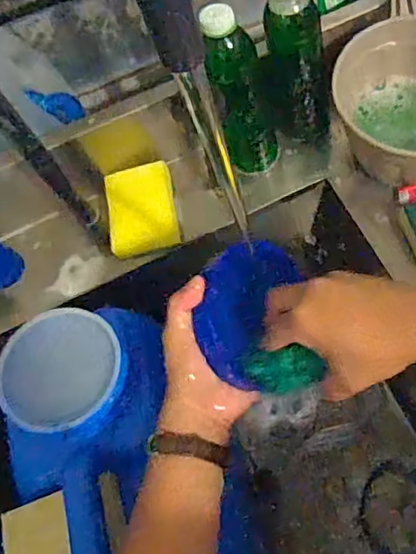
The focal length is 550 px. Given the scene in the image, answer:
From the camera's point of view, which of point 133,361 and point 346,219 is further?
point 346,219

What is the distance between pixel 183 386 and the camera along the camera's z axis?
0.435 m

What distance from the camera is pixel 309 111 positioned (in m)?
0.605

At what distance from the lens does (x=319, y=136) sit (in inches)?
25.12

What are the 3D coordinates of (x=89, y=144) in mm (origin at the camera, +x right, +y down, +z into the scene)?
(-145, -174, 737)

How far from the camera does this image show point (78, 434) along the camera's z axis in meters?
0.502

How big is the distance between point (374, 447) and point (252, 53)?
1.961 feet

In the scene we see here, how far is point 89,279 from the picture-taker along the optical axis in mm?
658

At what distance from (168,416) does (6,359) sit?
0.634 ft

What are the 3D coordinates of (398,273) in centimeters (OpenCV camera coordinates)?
(20.5, -0.4, 56.2)

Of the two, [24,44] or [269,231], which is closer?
[24,44]

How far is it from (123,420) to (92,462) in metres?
0.046

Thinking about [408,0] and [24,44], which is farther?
[24,44]

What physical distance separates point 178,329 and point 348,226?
272 millimetres

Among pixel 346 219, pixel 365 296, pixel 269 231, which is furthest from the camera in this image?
pixel 269 231

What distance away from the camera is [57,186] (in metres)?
0.564

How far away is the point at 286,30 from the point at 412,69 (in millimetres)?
178

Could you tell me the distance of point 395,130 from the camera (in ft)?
1.932

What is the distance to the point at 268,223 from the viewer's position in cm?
75.7

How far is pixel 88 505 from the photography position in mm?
488

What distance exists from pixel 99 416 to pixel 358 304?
26.2 cm

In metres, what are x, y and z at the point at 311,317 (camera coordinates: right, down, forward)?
(0.075, 0.028, 0.382)

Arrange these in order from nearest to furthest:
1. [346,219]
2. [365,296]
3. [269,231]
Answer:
[365,296] < [346,219] < [269,231]
